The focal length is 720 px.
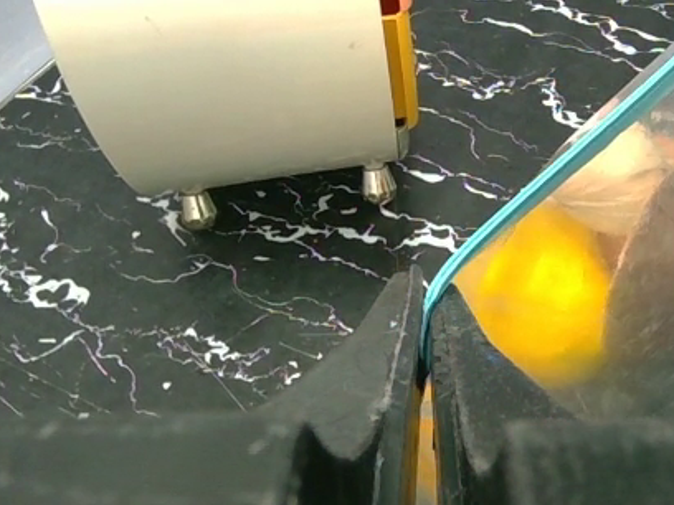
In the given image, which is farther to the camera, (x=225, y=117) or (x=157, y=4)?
(x=225, y=117)

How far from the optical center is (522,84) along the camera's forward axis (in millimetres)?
569

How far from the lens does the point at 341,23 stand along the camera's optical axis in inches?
14.01

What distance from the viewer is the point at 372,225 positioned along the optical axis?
499mm

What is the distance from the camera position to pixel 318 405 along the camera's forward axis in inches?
3.42

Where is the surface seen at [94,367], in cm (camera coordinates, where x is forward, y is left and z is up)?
(46.1, 14.4, -6.9)

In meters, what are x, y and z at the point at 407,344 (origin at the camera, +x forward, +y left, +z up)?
(0.113, -0.011, -0.014)

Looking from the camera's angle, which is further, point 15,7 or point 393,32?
point 15,7

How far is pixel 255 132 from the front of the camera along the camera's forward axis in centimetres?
41.0

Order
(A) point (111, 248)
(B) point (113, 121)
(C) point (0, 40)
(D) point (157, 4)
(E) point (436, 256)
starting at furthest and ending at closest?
(C) point (0, 40) > (A) point (111, 248) > (E) point (436, 256) > (B) point (113, 121) > (D) point (157, 4)

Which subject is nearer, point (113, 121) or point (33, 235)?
point (113, 121)

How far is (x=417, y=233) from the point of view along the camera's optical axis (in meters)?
0.489

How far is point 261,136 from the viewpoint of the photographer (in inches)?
16.24

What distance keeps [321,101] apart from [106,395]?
216mm

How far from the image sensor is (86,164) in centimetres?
57.3

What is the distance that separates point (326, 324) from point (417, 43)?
29.0 centimetres

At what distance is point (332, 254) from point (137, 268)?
5.16 inches

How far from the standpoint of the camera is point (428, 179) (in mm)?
518

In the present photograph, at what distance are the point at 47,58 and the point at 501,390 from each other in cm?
66.1

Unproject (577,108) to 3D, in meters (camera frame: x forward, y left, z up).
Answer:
(0.544, -0.192, 0.115)

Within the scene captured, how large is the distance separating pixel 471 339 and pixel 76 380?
0.393 m

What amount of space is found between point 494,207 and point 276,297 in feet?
0.534

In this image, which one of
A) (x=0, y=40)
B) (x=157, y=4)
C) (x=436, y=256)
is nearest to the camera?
(x=157, y=4)
